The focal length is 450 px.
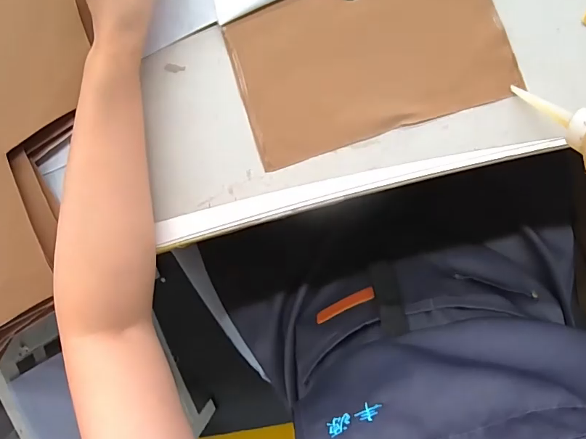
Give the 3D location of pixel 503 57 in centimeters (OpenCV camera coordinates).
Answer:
(15.3, -12.6, 29.3)

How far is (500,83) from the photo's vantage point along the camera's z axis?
0.971ft

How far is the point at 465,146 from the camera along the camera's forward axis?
0.303 m

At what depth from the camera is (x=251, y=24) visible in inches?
12.73

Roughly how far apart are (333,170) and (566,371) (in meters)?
0.216

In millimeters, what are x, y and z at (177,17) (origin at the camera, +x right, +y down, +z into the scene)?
(-98, -166, 331)

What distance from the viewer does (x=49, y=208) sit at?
1.131 feet

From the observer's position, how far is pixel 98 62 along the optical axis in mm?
297

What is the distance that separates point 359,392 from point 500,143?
206 millimetres

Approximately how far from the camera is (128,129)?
1.024ft

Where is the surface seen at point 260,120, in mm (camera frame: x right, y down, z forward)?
(-25, -74, 327)

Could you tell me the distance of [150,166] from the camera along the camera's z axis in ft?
1.134

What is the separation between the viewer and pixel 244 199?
0.333m

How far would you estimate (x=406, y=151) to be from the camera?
31.0 centimetres
